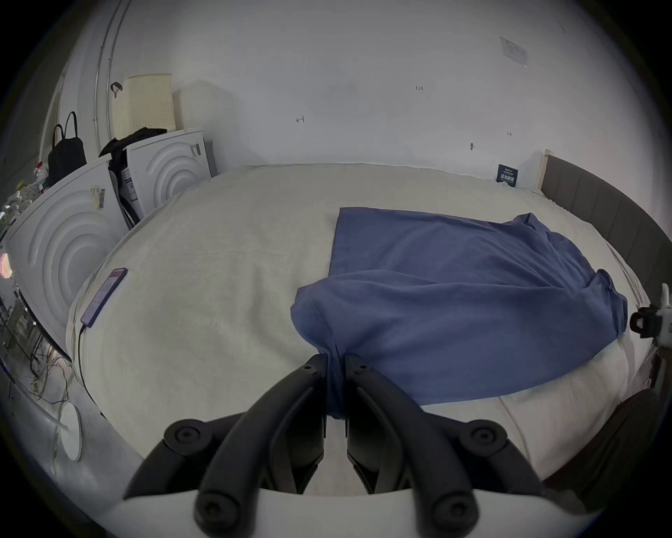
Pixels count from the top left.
Q: Am I right that pixel <373, 233> is closer to the camera than pixel <181, 387>, or not?
A: no
Q: Distance of pixel <292, 353> from the lens?
A: about 177 mm
Q: Who is nearer to the camera, pixel <400, 125> or pixel <323, 254>?
A: pixel <323, 254>
Q: need distance pixel <373, 233> to pixel <170, 304>
A: about 334 mm
Q: 100 mm — is pixel <170, 304> closer than that to the camera?
A: no
Q: Can you tell how far pixel <253, 310> is from the camera?
A: about 217 mm
Q: Please give distance of pixel <292, 353> from pixel <400, 125>.
A: about 1149 mm
